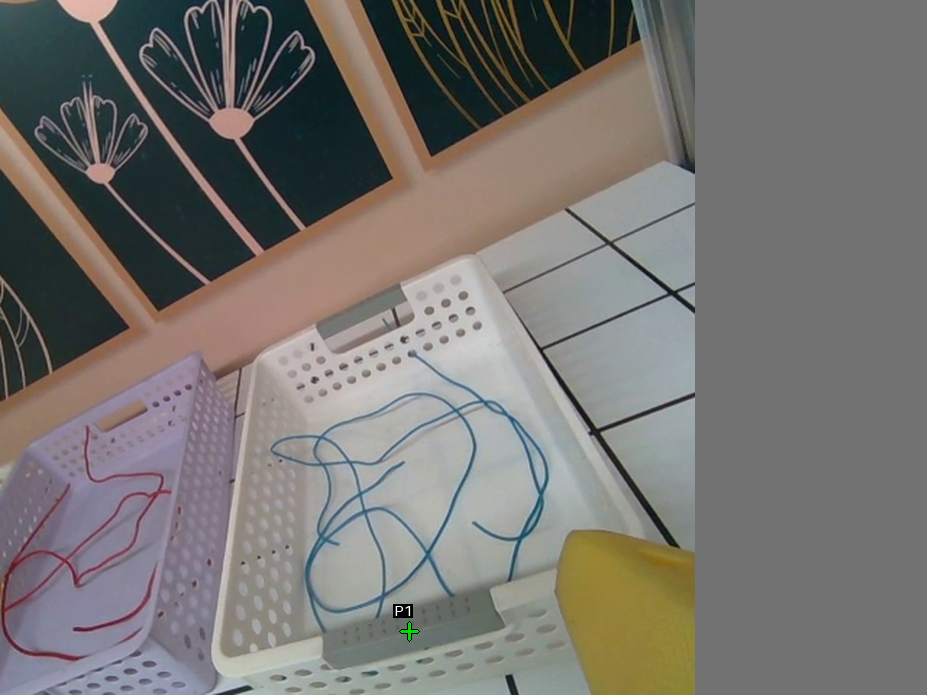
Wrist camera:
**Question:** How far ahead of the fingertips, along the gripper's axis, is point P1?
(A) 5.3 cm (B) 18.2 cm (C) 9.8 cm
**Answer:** (C) 9.8 cm

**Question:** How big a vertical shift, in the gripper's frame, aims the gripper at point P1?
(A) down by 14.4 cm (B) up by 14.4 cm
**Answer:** (A) down by 14.4 cm

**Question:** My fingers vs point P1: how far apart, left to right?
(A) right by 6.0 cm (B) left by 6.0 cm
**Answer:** (A) right by 6.0 cm

